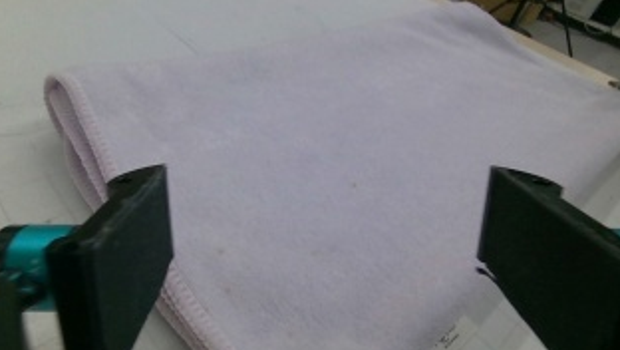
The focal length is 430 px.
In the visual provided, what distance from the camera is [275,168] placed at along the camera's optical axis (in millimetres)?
214

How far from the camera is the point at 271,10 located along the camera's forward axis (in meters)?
0.37

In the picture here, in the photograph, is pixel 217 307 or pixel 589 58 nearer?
pixel 217 307

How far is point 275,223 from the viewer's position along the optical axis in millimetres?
188

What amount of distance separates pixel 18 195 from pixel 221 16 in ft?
0.74

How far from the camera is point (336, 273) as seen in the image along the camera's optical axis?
0.17m

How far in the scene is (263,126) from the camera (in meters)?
0.23

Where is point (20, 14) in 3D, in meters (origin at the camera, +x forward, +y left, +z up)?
(0.273, 0.192, 0.107)

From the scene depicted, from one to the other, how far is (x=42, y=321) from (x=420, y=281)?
0.14 metres

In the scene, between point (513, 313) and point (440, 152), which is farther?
point (440, 152)

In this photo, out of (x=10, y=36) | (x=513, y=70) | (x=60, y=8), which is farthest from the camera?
(x=513, y=70)

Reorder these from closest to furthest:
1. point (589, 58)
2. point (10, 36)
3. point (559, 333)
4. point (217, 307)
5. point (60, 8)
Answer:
point (559, 333) → point (217, 307) → point (10, 36) → point (60, 8) → point (589, 58)

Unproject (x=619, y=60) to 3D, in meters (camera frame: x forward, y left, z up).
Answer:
(2.696, -1.862, 0.692)

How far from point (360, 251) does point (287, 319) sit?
0.163 ft

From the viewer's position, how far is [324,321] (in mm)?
154

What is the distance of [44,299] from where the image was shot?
6.6cm

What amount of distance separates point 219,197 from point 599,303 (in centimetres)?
14.7

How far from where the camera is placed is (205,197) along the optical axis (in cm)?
18.7

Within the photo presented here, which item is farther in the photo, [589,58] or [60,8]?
[589,58]

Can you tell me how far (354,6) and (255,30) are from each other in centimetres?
13.9

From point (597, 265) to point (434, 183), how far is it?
0.552ft

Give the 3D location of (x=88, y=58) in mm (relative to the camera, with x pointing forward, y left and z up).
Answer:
(251, 134, 70)

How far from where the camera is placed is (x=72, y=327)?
61 millimetres
